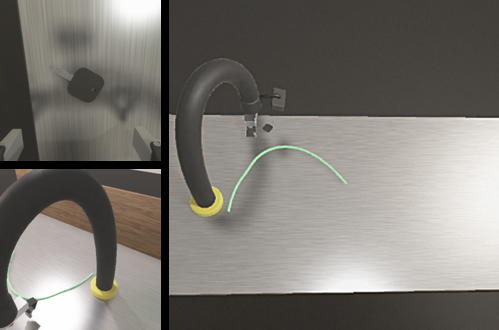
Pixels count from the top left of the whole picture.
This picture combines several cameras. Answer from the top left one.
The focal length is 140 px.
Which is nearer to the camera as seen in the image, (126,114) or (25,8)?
(25,8)

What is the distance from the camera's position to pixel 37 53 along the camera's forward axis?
121 mm

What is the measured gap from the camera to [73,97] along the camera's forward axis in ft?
0.437

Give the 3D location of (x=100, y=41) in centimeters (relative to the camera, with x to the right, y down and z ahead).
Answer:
(1.7, -3.3, 12.1)

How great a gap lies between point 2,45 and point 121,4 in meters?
0.778

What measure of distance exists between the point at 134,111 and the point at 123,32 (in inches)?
2.98

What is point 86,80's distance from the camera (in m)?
0.126

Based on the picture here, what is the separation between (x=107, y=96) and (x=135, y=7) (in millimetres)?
78

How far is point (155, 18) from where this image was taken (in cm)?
11.8

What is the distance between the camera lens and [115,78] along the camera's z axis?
0.130 metres

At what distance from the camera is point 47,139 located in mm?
144

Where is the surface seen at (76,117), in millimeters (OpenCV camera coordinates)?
(-4, 35, 139)

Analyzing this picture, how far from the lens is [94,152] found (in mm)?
151

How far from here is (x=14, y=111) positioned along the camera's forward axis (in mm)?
849

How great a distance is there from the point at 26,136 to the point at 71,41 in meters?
0.930
